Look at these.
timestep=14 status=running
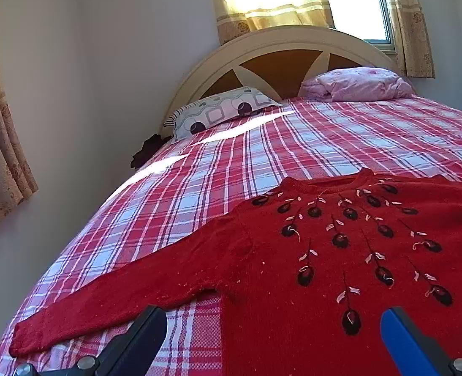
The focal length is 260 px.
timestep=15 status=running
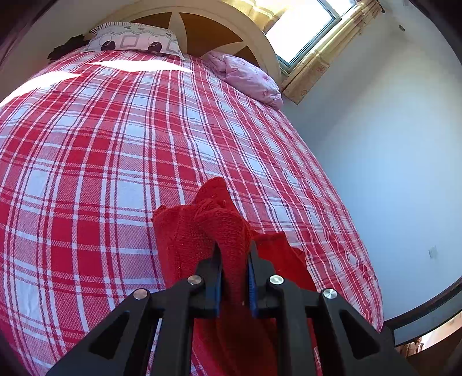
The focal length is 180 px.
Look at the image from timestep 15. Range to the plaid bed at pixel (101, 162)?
approximately 0.22 m
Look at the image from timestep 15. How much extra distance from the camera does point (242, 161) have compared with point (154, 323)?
approximately 0.41 m
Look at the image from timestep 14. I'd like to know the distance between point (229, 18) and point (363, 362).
approximately 1.92 m
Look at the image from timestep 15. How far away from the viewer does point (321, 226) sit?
approximately 0.51 m
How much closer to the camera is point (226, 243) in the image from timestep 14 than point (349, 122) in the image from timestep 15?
1.16 m
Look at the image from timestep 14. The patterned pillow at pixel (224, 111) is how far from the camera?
approximately 1.36 m
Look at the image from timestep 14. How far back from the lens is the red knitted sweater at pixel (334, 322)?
approximately 0.20 m
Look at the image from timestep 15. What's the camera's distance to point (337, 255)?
approximately 0.48 m
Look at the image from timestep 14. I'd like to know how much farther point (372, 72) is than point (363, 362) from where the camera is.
approximately 1.15 m
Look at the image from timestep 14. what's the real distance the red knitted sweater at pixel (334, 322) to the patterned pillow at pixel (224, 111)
approximately 1.28 m
